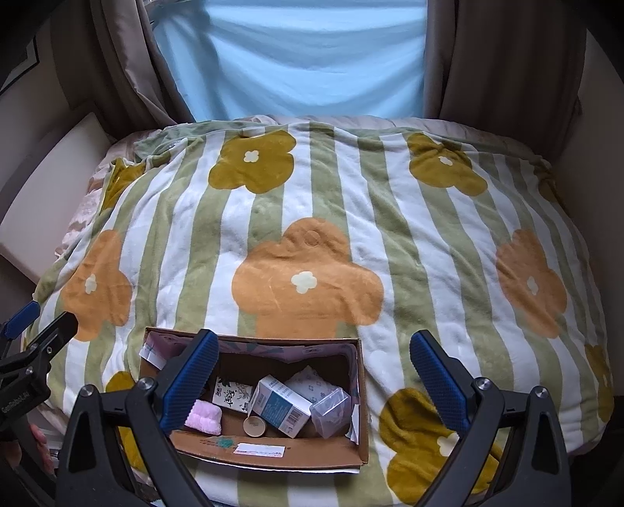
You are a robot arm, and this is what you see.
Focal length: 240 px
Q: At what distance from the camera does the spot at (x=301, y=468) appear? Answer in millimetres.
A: 205
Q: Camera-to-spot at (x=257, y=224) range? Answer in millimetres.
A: 497
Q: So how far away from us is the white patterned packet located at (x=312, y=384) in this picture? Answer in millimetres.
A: 309
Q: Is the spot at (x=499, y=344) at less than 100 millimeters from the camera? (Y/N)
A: N
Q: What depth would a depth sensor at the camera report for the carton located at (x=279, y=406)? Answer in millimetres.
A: 288
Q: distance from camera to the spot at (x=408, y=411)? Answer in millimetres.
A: 296
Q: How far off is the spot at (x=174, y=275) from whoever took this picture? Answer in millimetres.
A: 463
